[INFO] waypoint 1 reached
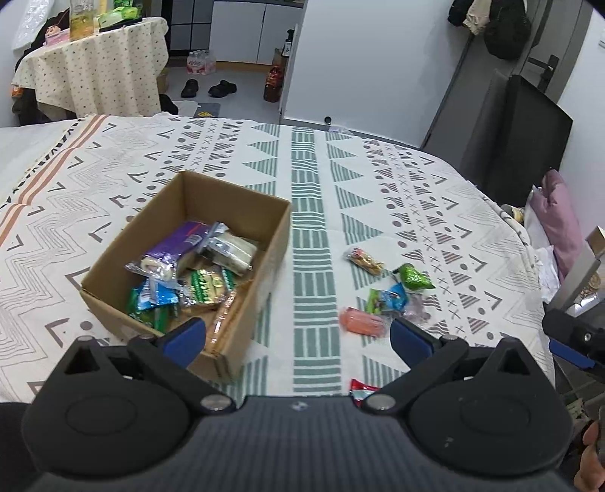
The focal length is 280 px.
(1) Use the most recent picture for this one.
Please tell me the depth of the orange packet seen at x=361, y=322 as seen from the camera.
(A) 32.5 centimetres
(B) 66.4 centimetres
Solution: A
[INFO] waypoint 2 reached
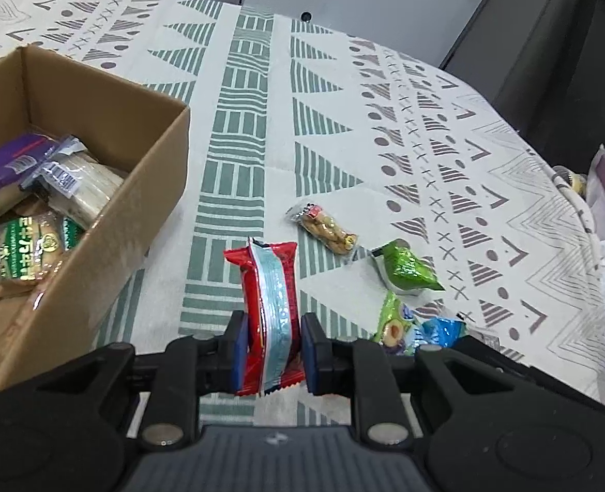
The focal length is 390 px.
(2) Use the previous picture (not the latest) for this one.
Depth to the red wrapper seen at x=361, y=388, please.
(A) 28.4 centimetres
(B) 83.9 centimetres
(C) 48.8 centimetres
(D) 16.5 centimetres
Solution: A
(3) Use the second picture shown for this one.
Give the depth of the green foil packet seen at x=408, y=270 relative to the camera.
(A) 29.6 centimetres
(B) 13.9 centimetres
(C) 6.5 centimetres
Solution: A
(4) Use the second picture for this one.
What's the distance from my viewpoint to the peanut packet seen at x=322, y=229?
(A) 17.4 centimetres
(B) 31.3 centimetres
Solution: B
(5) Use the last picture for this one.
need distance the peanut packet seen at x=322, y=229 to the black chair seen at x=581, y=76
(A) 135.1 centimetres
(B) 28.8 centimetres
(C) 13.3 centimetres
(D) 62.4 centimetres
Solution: D
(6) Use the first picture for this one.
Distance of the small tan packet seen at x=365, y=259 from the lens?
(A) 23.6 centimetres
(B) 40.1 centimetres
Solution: B
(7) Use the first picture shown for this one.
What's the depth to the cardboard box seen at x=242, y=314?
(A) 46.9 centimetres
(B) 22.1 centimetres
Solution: B
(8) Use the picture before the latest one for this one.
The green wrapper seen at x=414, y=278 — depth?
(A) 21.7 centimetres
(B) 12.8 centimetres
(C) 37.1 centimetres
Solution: C
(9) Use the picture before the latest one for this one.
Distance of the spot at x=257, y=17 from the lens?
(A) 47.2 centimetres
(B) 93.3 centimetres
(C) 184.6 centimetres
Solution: C
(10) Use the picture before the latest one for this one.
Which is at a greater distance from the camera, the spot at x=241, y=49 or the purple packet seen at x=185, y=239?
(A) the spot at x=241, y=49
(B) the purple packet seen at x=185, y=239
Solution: A
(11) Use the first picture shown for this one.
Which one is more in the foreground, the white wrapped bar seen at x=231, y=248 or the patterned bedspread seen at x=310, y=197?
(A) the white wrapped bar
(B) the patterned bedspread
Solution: A
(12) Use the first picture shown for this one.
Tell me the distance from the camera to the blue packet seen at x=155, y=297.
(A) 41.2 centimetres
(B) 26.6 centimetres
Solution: B
